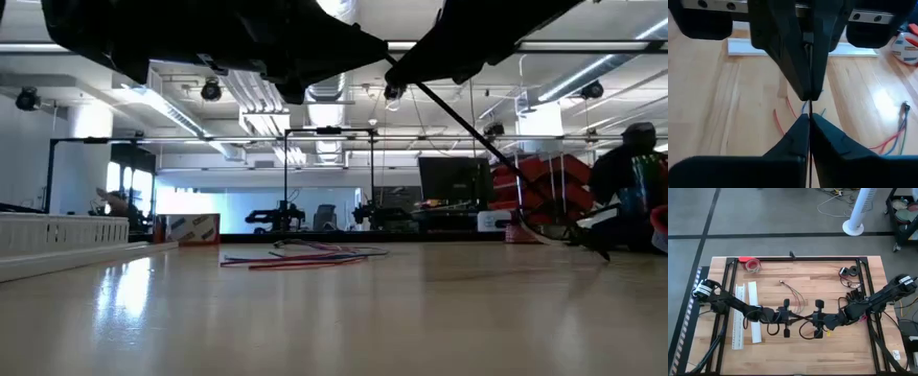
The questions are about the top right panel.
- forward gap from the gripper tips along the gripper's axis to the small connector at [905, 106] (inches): 9.1
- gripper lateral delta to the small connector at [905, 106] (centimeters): right by 21.9
